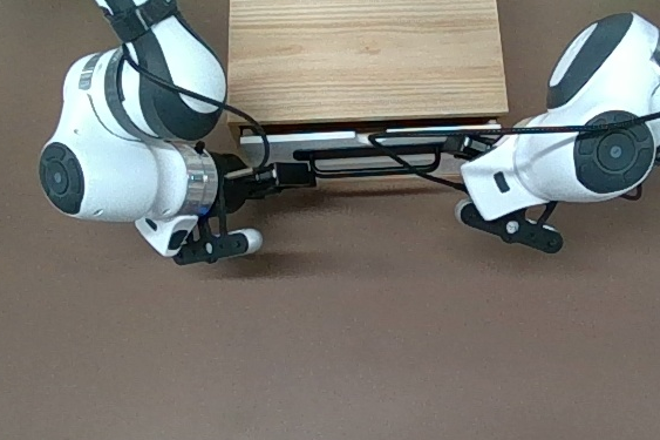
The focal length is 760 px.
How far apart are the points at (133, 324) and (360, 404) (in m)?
0.34
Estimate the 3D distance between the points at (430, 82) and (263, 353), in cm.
43.3
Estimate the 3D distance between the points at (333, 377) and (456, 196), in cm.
32.4
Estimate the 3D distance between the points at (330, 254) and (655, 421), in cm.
50.1
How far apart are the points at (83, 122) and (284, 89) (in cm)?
27.7
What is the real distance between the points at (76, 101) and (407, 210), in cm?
52.2
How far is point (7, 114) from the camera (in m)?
1.19
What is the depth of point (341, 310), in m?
1.08
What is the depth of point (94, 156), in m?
0.73
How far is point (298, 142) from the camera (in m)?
0.95
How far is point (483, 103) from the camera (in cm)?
94.5
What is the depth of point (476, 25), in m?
0.98
